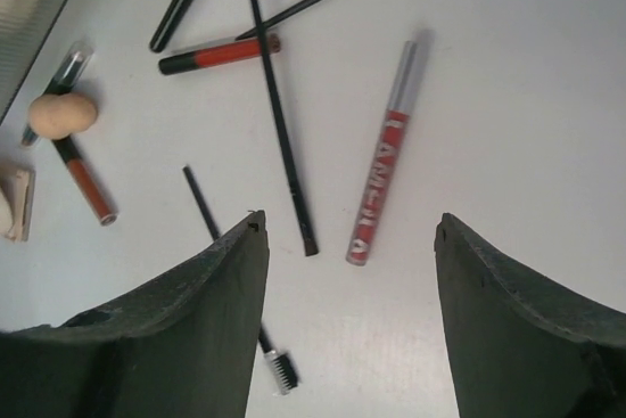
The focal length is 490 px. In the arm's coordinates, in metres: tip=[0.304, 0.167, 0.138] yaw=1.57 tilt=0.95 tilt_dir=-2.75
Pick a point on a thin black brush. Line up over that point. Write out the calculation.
Thin black brush: pixel (311, 244)
Spot straight below the gripper: (470, 187)
Error right in the picture ≈ -0.101 m
Error up in the picture ≈ -0.040 m
Picture right, in the arm's axes = (cos(yaw), sin(yaw)) = (cos(1.57), sin(1.57)) = (0.001, 1.000)
Picture up, in the arm's axes = (-sin(yaw), cos(yaw)) = (-1.000, 0.001)
Move = error right × picture right + error up × picture up = -0.101 × (0.001, 1.000) + (-0.040) × (-1.000, 0.001) = (0.040, -0.101) m
Goal = tip + move = (0.304, 0.167) + (0.040, -0.101) = (0.344, 0.066) m
Distance to move = √(0.040² + (-0.101)²) = 0.109 m
Already lined up (within 0.02 m)? 0.109 ≥ 0.02, so no
